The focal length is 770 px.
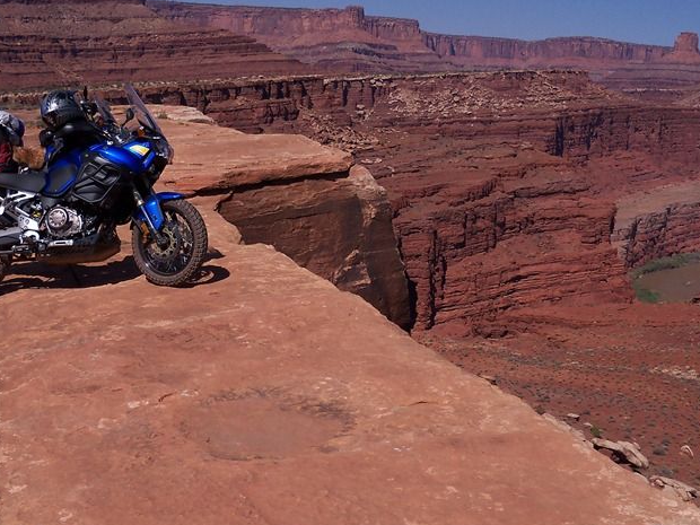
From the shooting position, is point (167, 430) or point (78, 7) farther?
point (78, 7)

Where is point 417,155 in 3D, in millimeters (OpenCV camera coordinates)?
(3081, -4908, 35185)

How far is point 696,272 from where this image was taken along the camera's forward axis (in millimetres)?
47252

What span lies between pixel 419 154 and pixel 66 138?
101 feet

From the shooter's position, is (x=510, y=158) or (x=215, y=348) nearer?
(x=215, y=348)

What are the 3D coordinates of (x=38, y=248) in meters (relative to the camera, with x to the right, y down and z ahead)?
(-2.09, -0.09, 5.19)

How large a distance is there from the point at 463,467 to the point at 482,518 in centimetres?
32

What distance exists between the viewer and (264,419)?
317 centimetres

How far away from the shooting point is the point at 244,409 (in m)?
3.26

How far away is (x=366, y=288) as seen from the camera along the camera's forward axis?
10461 millimetres

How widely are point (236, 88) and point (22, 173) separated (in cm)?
4312

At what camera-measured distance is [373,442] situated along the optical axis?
2.90 m

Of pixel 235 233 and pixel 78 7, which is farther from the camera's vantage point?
pixel 78 7

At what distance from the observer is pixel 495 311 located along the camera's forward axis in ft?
89.2

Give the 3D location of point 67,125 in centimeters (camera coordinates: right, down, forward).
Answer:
(-196, -95, 538)

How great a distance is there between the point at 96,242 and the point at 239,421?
8.37 ft

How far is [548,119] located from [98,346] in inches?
2373

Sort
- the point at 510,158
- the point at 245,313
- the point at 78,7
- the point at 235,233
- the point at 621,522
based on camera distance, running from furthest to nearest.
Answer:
the point at 78,7
the point at 510,158
the point at 235,233
the point at 245,313
the point at 621,522

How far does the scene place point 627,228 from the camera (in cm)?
4670

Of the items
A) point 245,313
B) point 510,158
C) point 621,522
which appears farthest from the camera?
point 510,158

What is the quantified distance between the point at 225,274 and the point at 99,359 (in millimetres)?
1648

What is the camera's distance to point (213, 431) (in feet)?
10.1

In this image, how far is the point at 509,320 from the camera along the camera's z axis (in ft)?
83.8
